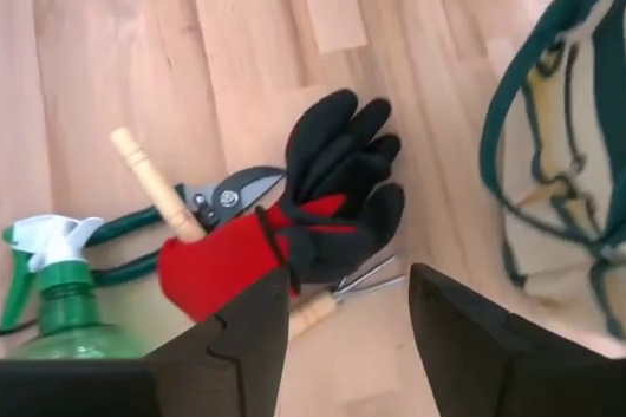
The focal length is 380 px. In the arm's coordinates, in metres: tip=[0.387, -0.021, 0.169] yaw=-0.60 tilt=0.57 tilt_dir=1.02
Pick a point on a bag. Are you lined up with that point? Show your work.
Bag: pixel (587, 151)
Going straight down, the gripper lands at: (337, 290)
Error right in the picture ≈ 0.115 m
Error up in the picture ≈ 0.063 m
Picture right, in the arm's axes = (cos(yaw), sin(yaw)) = (cos(-0.60), sin(-0.60)) = (0.825, -0.565)
Picture up, in the arm's axes = (-sin(yaw), cos(yaw)) = (0.565, 0.825)
Move = error right × picture right + error up × picture up = 0.115 × (0.825, -0.565) + 0.063 × (0.565, 0.825) = (0.130, -0.013) m
New position = tip + move = (0.387, -0.021) + (0.130, -0.013) = (0.517, -0.034) m
Distance to move = √(0.130² + (-0.013)²) = 0.131 m
Lined up (within 0.02 m)? 0.131 ≥ 0.02, so no
